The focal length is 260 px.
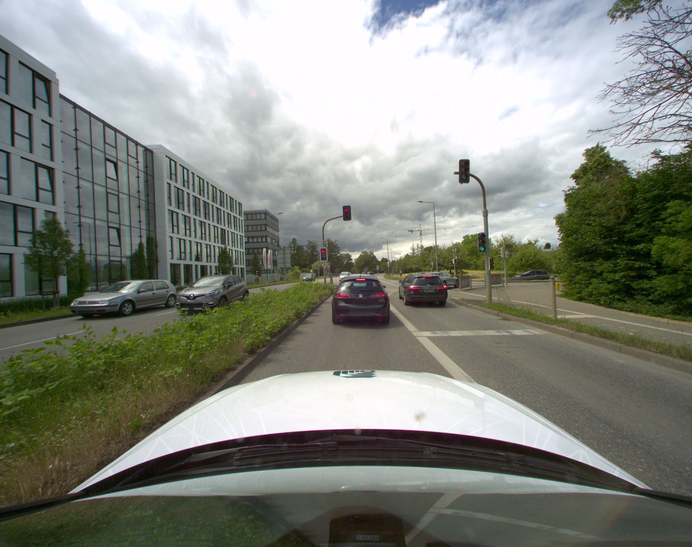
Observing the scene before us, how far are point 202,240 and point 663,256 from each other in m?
47.3

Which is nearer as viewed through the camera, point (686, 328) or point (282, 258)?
point (686, 328)

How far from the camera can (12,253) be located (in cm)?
1803

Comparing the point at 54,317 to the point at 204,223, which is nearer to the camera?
the point at 54,317

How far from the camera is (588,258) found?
12.0m

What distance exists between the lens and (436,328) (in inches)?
275

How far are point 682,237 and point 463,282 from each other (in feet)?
38.0

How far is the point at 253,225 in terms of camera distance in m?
75.7

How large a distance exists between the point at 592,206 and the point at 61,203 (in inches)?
1406

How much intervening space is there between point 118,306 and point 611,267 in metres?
19.6

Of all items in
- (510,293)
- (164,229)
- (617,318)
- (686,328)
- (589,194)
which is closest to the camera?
(686,328)

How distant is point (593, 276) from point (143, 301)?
781 inches

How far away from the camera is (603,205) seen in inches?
409

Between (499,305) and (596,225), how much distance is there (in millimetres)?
5952

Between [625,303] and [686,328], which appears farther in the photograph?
[625,303]

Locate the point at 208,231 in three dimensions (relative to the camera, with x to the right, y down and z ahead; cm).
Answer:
(-2408, -673, 4386)

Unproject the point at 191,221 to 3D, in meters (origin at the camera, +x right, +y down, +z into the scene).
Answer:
(-23.86, -7.50, 38.65)

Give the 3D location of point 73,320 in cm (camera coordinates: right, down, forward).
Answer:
(-1031, 180, 964)

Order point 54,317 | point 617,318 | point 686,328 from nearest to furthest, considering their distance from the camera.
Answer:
point 686,328 < point 617,318 < point 54,317

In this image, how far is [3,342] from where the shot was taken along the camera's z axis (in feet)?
21.3

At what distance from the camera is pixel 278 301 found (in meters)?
9.09

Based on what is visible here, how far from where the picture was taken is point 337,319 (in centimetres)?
765

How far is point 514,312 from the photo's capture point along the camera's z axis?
821cm
